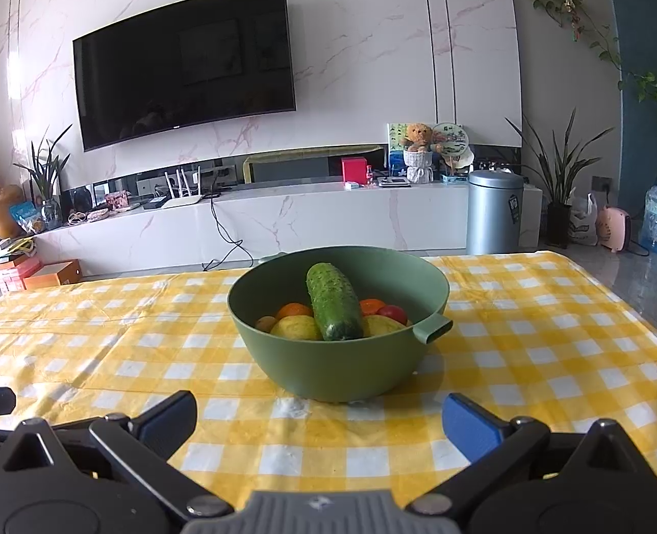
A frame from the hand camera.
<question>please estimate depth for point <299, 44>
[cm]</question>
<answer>169.7 cm</answer>
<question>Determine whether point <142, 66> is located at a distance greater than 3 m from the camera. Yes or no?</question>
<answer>No</answer>
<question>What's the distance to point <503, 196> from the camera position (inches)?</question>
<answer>57.3 in</answer>
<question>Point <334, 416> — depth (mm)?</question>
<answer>293 mm</answer>
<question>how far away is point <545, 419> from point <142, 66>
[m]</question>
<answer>2.141 m</answer>
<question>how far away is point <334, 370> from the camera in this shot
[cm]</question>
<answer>26.7 cm</answer>
